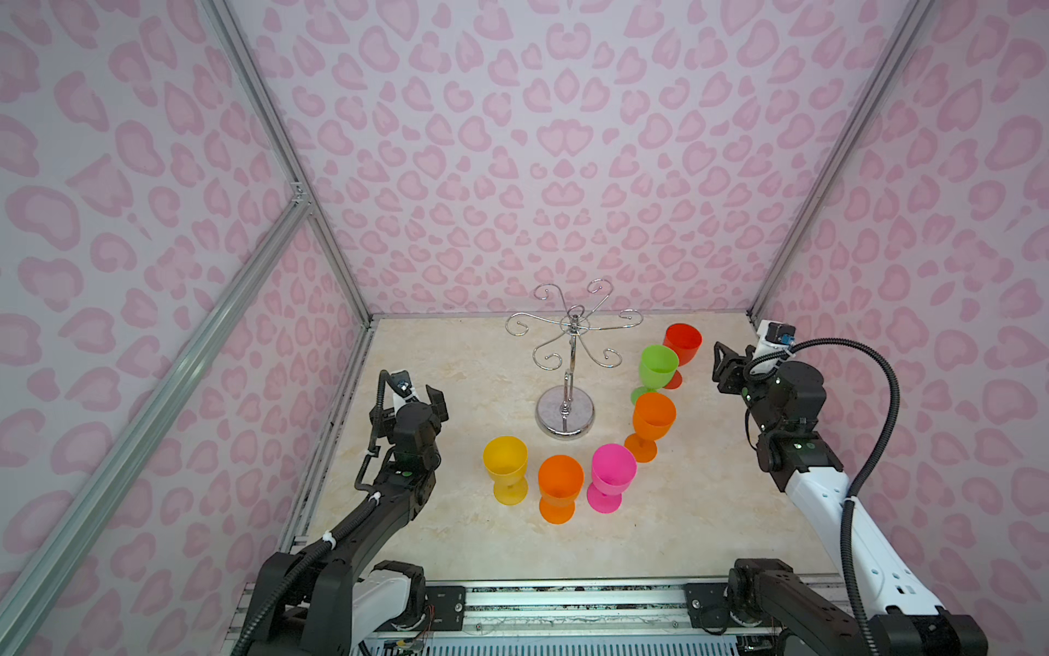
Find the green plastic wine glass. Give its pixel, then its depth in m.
(659, 364), 0.968 m
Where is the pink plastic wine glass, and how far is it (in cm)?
(614, 468), 78.4 cm
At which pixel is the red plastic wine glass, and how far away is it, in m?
(685, 339), 0.957 m
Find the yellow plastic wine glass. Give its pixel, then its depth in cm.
(506, 463), 83.2 cm
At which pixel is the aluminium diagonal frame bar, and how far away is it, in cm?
(298, 208), 89.9 cm
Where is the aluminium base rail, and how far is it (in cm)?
(608, 611), 75.4 cm
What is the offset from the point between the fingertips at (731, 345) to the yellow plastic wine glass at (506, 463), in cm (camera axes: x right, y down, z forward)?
-43.3, 23.9, 5.4
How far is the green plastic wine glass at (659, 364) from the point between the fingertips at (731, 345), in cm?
21.1
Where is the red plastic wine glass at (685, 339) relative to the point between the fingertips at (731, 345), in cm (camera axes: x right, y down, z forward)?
-2.3, -1.7, 17.9
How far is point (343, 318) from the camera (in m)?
1.16
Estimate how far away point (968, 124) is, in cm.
65.0
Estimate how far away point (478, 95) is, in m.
0.83
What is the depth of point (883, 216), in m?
0.81
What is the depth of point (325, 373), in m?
1.07
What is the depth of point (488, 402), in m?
1.04
